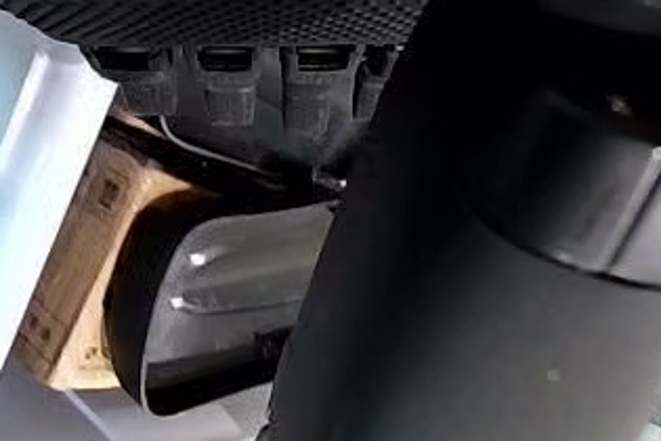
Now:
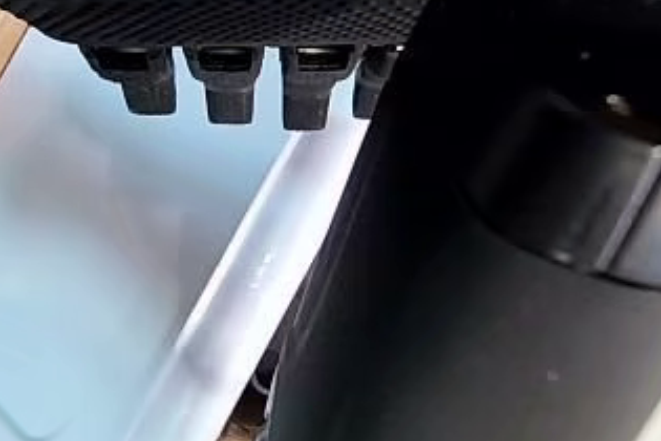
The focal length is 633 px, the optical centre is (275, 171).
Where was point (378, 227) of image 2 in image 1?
on the gripper
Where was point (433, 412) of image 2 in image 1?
on the gripper
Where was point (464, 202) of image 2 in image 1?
on the gripper
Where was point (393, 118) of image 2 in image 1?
on the gripper
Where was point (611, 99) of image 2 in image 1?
on the gripper
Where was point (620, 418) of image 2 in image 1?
on the gripper
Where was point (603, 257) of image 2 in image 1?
on the gripper
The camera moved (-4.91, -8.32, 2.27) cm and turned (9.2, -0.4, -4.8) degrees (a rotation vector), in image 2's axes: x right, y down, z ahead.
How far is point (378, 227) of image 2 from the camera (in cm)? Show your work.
Same point in image 1: it moves with the camera, so can't triangulate
Depth ≈ 6.7 cm
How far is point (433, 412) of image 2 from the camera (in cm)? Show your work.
Same point in image 1: it moves with the camera, so can't triangulate
Depth ≈ 6.9 cm
